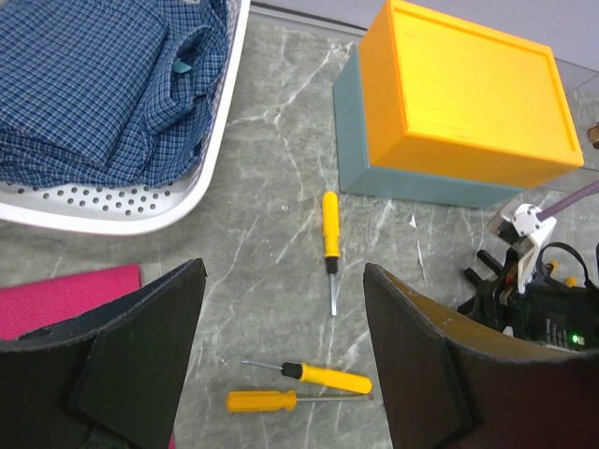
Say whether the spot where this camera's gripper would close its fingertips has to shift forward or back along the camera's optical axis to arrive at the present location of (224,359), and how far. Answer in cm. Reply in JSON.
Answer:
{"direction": "forward", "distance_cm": 21.1}

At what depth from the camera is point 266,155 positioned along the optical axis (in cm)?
44.4

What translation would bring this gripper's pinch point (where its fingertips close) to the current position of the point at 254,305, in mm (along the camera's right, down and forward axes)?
(-41, 65, 237)

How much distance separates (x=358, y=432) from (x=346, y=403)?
0.103 ft

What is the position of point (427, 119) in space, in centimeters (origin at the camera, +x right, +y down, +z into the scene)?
(12.1, -10.1, 34.1)

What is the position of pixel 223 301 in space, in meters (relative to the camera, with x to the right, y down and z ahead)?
(-0.077, 0.077, 0.377)

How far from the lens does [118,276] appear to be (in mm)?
333

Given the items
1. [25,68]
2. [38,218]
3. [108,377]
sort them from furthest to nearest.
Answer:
1. [25,68]
2. [38,218]
3. [108,377]

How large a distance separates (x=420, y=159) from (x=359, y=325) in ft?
0.64

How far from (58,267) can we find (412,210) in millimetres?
410

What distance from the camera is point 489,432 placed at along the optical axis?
5.9 centimetres

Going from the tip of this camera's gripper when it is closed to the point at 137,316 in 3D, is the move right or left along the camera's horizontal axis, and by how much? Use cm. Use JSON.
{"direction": "left", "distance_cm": 3.3}

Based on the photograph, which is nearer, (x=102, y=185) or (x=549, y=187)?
(x=102, y=185)

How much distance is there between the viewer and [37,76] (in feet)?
1.05

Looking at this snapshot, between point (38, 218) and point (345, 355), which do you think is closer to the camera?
point (38, 218)

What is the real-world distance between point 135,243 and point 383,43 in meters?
0.33

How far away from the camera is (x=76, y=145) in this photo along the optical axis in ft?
1.04

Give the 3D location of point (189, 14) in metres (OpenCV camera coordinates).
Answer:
(-0.133, -0.261, 0.445)

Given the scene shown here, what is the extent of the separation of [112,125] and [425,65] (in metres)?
0.31

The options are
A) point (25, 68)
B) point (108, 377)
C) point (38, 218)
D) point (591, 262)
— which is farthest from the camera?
point (591, 262)

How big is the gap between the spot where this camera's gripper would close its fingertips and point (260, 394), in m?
0.25

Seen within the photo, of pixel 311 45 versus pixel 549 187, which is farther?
pixel 549 187

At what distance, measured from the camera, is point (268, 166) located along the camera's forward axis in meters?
0.44

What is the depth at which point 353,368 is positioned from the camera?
1.312 ft

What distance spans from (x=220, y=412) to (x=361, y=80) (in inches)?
15.13

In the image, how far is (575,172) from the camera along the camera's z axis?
2.047 ft

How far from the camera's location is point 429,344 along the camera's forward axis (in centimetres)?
7.7
